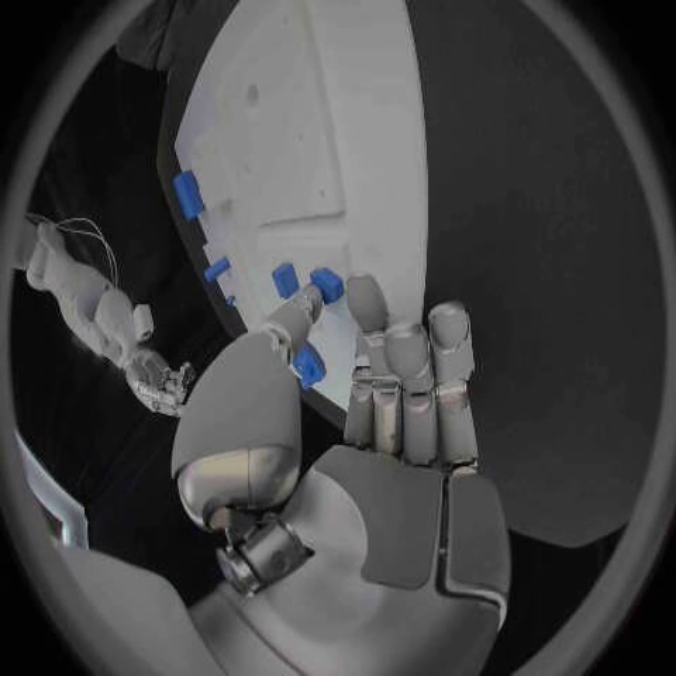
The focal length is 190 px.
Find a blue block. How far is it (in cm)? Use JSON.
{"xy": [331, 288], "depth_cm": 12.9}
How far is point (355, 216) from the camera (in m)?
0.106
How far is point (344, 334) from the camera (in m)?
0.177
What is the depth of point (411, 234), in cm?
9.3
